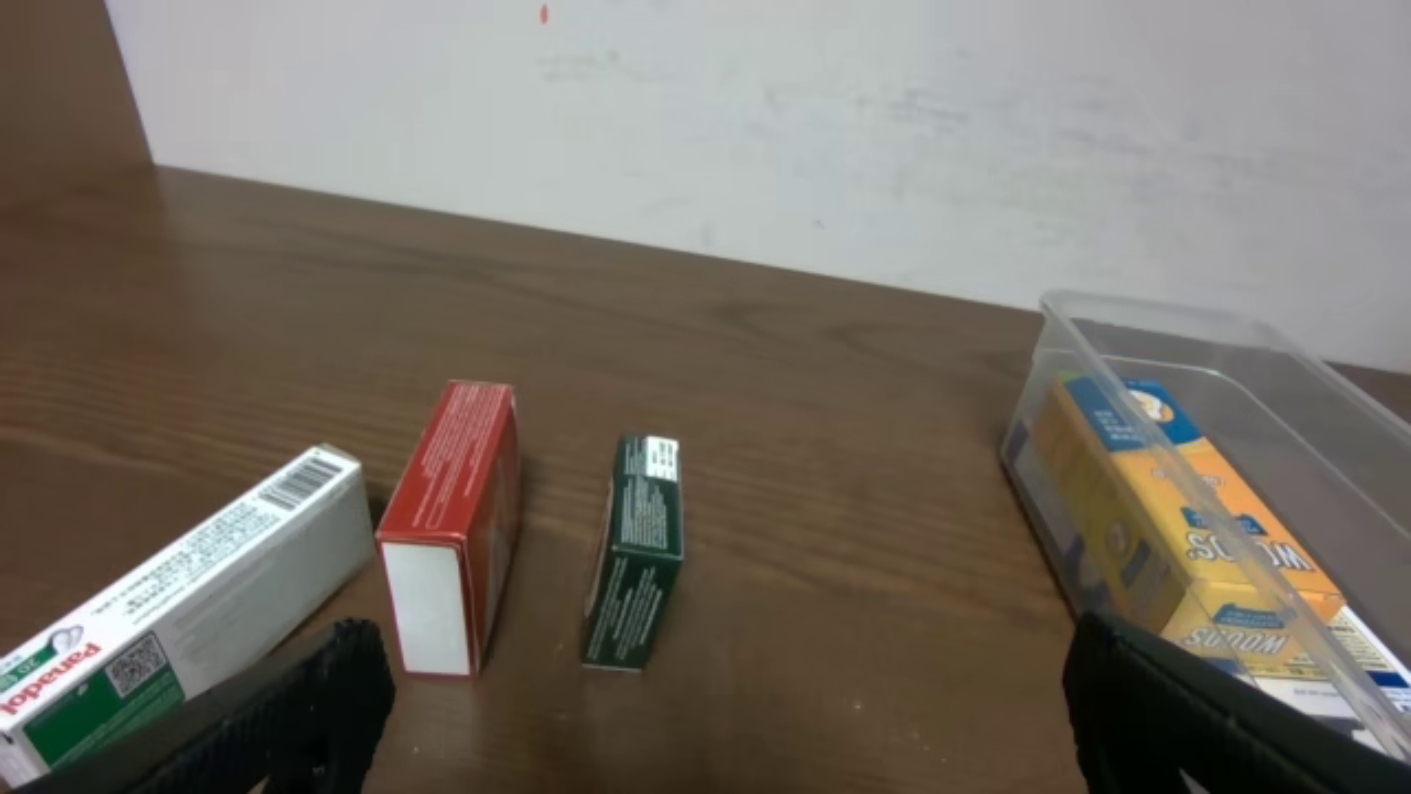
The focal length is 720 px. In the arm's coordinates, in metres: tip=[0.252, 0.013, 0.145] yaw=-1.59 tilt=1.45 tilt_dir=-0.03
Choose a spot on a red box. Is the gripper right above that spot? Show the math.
Red box: at (448, 530)
Where the gripper would land: below the picture
Error right in the picture ≈ -0.070 m
Error up in the picture ≈ 0.102 m
Picture right, in the arm's axes = (cos(yaw), sin(yaw)) = (cos(-1.59), sin(-1.59)) = (-0.019, -1.000)
Picture up, in the arm's axes = (-sin(yaw), cos(yaw)) = (1.000, -0.019)
Move = error right × picture right + error up × picture up = -0.070 × (-0.019, -1.000) + 0.102 × (1.000, -0.019) = (0.103, 0.068) m
Goal = tip + move = (0.252, 0.013) + (0.103, 0.068) = (0.355, 0.081) m
Length of the move = √(0.103² + 0.068²) = 0.123 m
Lined up (within 0.02 m)? 0.123 ≥ 0.02, so no
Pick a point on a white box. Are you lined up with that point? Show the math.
White box: at (192, 616)
Where the gripper would land: below the picture
Error right in the picture ≈ -0.144 m
Error up in the picture ≈ 0.084 m
Picture right, in the arm's axes = (cos(yaw), sin(yaw)) = (cos(-1.59), sin(-1.59)) = (-0.019, -1.000)
Picture up, in the arm's axes = (-sin(yaw), cos(yaw)) = (1.000, -0.019)
Move = error right × picture right + error up × picture up = -0.144 × (-0.019, -1.000) + 0.084 × (1.000, -0.019) = (0.087, 0.142) m
Goal = tip + move = (0.252, 0.013) + (0.087, 0.142) = (0.339, 0.155) m
Length of the move = √(0.087² + 0.142²) = 0.167 m
Lined up (within 0.02 m)? 0.167 ≥ 0.02, so no
